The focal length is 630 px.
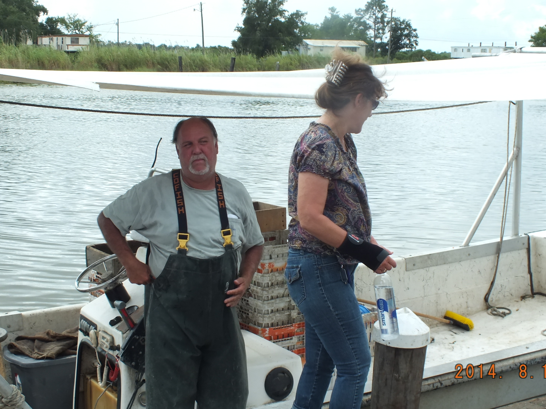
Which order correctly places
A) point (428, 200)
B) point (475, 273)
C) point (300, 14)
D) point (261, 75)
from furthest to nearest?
point (300, 14) → point (428, 200) → point (475, 273) → point (261, 75)

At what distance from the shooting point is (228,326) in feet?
7.83

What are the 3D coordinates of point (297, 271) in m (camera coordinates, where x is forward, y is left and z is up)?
(2.29, -0.09, -0.24)

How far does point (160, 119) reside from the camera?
739 inches

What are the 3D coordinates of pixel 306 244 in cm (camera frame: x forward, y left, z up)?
(226, -12, -15)

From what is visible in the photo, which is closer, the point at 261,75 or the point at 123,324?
the point at 123,324

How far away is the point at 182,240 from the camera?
2.23 m

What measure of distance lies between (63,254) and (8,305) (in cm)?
150

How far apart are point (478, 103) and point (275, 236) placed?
1.23 m

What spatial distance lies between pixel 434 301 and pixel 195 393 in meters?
2.85

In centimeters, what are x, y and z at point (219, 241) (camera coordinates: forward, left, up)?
(231, 20, -14)

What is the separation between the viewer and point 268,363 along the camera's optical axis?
9.39ft

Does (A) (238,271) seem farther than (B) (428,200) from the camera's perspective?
No

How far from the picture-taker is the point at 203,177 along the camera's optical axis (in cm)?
234

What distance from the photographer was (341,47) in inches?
101

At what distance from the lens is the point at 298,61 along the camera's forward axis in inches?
778

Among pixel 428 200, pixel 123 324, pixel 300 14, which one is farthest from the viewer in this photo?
pixel 300 14

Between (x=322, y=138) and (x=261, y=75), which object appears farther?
(x=261, y=75)

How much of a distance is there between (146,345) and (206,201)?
569mm

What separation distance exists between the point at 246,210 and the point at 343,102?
565 millimetres

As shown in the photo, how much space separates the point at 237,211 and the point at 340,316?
0.56 meters

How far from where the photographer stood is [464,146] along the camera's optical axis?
1781cm

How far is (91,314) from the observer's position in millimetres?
2903
